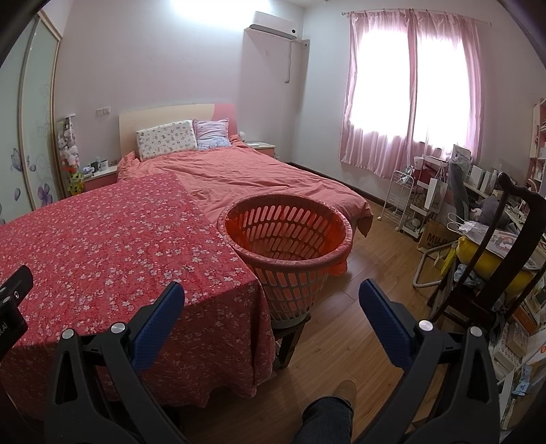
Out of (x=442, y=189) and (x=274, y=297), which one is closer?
(x=274, y=297)

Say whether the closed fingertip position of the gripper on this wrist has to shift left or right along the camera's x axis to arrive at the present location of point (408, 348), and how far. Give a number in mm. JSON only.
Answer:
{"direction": "right", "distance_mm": 50}

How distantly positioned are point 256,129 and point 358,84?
1541mm

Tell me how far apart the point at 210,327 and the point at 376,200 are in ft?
8.417

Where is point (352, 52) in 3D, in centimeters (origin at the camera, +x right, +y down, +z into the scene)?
(99.8, -214.9, 186.3)

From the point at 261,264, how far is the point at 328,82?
9.868ft

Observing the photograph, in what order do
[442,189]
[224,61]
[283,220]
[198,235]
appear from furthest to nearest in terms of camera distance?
[224,61] → [442,189] → [283,220] → [198,235]

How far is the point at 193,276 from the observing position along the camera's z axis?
25.0 cm

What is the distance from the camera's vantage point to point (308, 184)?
1298mm

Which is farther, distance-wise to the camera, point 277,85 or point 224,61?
point 277,85

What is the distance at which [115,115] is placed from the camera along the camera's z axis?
1569 mm

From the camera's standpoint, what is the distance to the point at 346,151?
2.491 metres

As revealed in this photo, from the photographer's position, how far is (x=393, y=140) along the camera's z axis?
1.898 meters

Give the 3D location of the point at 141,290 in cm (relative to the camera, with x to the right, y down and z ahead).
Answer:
(-16.5, 8.5, 21.6)

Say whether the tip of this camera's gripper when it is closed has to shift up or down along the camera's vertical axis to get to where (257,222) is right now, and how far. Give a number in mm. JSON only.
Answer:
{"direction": "up", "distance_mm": 37}

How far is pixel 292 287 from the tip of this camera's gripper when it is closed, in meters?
0.221

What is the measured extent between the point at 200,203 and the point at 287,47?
9.623 feet

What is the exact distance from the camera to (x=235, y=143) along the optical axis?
2.328m

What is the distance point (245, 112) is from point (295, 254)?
2.558m

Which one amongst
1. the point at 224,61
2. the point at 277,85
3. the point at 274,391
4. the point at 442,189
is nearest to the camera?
the point at 274,391

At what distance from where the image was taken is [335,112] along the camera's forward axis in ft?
8.140

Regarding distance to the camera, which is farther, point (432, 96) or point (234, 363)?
point (432, 96)

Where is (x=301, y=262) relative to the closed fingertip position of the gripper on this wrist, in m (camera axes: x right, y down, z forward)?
(0.040, 0.022, 0.181)

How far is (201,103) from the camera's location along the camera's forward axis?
213.2 centimetres

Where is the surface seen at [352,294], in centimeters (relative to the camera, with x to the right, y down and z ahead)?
(46.1, 42.1, 111.7)

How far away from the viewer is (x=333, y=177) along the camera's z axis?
284.3cm

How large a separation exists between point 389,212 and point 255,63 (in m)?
2.571
